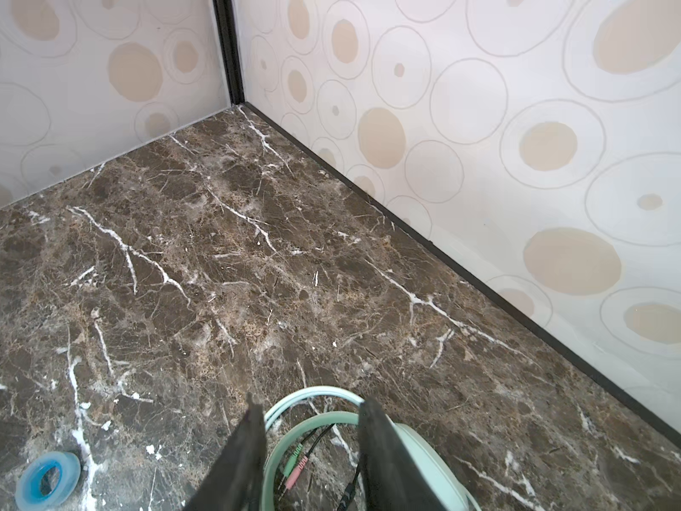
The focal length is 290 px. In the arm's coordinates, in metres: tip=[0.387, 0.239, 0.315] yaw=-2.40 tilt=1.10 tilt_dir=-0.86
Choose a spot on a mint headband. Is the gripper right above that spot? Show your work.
Mint headband: pixel (303, 425)
Where the gripper would land: (293, 458)
Gap right in the picture ≈ 0.009 m
Gap up in the picture ≈ 0.027 m
Picture right, in the arm's axes = (cos(yaw), sin(yaw)) = (cos(-2.40), sin(-2.40)) = (-0.737, -0.675)
Picture up, in the arm's axes = (-sin(yaw), cos(yaw)) = (0.675, -0.737)
Move = gap right × picture right + gap up × picture up = 0.009 × (-0.737, -0.675) + 0.027 × (0.675, -0.737) = (0.012, -0.026) m
New position = tip + move = (0.387, 0.239) + (0.012, -0.026) = (0.399, 0.213) m
Distance to move = √(0.012² + (-0.026)²) = 0.029 m
Lined up (within 0.02 m)? 0.029 ≥ 0.02, so no
